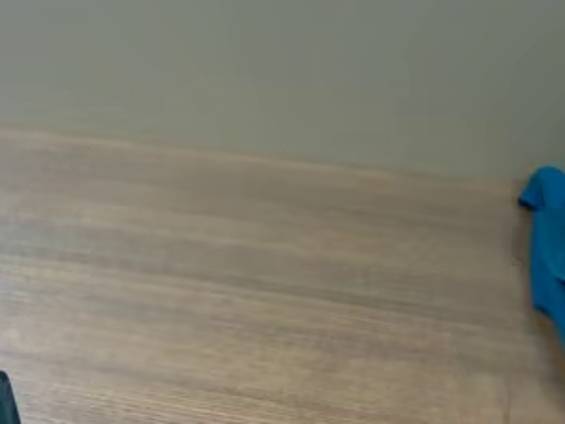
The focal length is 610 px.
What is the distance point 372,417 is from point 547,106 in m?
0.371

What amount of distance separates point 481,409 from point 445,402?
20mm

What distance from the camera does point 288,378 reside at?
0.361 meters

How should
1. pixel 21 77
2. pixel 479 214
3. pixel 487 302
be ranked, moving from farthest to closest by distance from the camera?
pixel 21 77, pixel 479 214, pixel 487 302

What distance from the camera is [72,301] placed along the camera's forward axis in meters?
0.421

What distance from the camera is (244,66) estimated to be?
60.2 centimetres

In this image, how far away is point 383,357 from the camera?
37.7 cm

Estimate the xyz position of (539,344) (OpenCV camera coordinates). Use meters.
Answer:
(0.168, 0.086, 0.390)

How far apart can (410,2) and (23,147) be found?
41.6 centimetres

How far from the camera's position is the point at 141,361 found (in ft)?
1.216

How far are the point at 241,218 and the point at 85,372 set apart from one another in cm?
20.0

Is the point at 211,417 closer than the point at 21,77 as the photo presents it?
Yes

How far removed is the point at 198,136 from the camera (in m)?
0.650

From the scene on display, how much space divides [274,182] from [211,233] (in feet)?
0.355

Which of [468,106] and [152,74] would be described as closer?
[468,106]

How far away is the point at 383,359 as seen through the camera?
37.5 centimetres

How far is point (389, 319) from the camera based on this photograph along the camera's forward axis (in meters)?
0.408

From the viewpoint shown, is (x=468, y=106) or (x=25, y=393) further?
(x=468, y=106)

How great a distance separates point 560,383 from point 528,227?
0.639 feet

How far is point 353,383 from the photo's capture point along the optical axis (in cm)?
35.7

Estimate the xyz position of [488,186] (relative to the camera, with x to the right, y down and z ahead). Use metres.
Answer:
(0.205, -0.025, 0.591)

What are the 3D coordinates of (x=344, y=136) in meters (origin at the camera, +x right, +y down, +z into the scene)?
(0.064, -0.078, 0.617)

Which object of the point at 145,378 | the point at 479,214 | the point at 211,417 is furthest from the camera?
the point at 479,214
